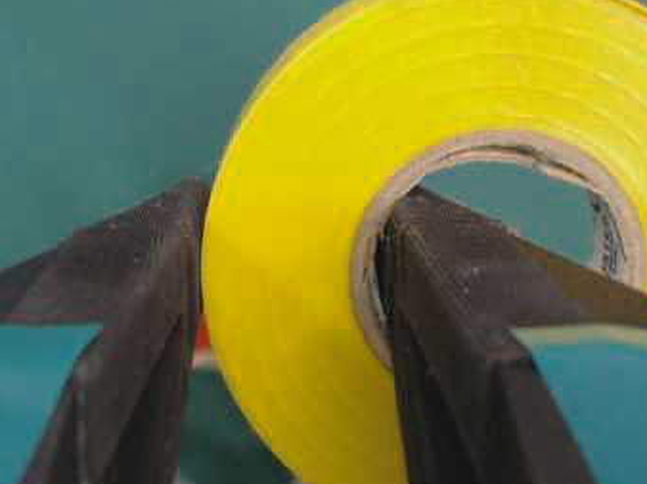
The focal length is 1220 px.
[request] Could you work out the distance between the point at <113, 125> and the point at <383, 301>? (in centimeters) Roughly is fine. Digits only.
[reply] 11
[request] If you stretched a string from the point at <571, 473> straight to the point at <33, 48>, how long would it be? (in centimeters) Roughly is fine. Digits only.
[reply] 18
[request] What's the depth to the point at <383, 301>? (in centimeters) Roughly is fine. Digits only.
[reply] 14
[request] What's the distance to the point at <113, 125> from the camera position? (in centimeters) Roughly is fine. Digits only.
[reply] 23
